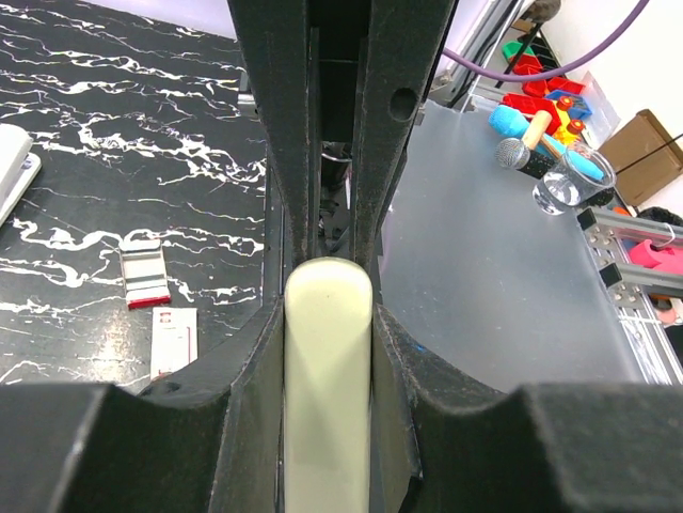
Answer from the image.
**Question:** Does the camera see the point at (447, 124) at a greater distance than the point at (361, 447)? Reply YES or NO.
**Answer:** YES

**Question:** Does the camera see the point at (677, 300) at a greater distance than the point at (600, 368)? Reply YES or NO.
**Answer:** YES

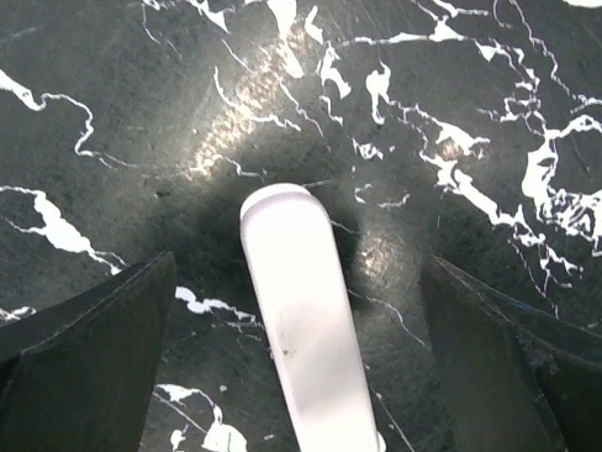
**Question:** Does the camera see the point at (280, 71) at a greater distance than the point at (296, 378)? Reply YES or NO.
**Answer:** YES

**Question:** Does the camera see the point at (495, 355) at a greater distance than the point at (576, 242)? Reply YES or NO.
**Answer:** NO

